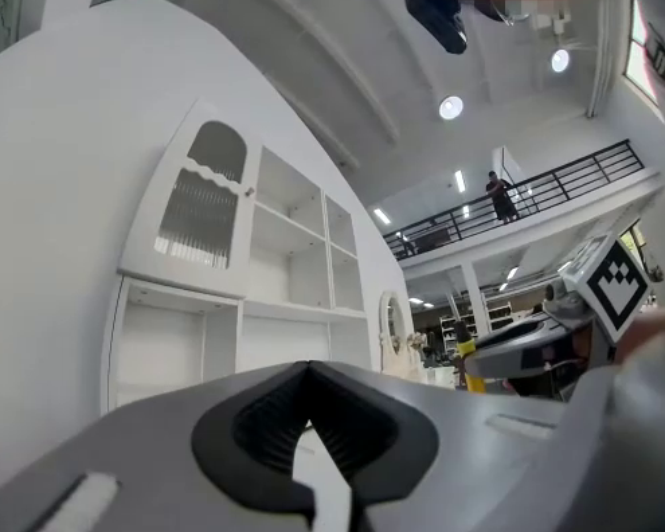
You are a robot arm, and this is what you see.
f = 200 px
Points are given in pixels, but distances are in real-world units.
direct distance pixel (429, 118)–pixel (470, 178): 194.2 centimeters
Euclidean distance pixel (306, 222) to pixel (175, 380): 86.7 centimeters
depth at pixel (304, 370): 9.9 centimeters
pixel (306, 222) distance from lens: 101.1 centimeters
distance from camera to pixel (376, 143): 513.6 centimeters
